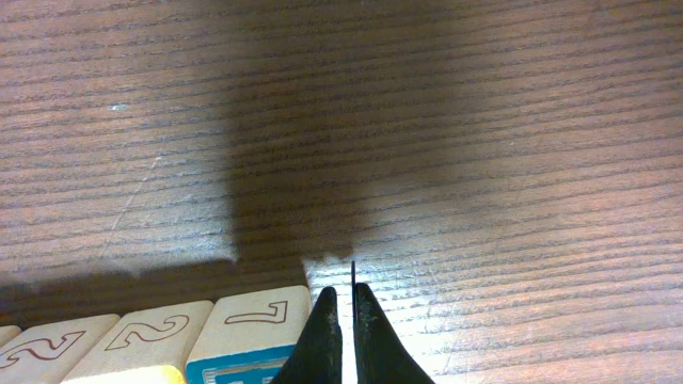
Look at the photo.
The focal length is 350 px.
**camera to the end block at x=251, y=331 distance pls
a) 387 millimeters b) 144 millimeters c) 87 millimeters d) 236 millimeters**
c

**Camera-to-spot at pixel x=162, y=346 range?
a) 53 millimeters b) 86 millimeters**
b

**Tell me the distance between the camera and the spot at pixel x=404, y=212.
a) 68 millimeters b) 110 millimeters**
b

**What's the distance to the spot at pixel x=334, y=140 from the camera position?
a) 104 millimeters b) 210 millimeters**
a

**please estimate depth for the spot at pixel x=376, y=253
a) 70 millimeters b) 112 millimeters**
b

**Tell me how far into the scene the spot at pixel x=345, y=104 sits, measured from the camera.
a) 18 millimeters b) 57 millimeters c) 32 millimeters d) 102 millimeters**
d

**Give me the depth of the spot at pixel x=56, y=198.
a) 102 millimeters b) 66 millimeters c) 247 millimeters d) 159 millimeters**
a

